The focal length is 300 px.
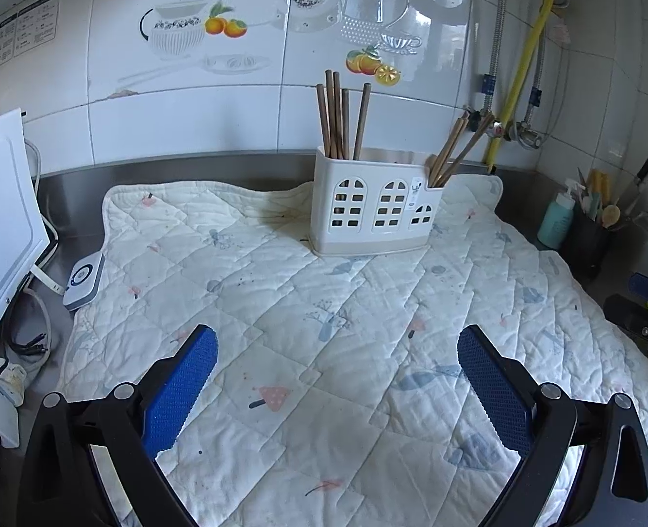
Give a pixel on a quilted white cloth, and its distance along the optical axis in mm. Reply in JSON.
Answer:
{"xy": [286, 294], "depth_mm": 355}

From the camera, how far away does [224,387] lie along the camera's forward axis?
24.4 centimetres

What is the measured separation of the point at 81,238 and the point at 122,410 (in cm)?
53.1

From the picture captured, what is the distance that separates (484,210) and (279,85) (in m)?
0.50

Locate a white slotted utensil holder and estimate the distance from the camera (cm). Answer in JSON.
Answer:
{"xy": [376, 206], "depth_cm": 39.5}

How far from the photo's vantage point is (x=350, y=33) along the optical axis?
368 mm

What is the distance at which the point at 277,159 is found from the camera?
44.9cm

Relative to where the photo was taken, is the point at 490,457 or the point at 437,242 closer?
the point at 490,457

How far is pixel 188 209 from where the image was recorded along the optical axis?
441 mm

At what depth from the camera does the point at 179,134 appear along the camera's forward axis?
15.88 inches

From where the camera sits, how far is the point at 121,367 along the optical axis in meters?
0.23

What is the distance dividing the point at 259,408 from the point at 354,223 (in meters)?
0.27

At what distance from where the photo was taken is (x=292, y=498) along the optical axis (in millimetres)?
170

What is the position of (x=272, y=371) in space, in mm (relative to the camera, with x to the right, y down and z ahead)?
(-49, 102, 266)

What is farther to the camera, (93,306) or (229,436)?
(93,306)

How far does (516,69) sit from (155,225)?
2.557 feet

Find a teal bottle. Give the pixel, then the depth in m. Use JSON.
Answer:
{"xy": [555, 220], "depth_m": 0.503}

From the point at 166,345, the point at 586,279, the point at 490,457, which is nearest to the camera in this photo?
the point at 490,457

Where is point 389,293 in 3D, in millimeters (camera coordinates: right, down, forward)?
(82, 38, 371)

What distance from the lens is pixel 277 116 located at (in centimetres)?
43.1
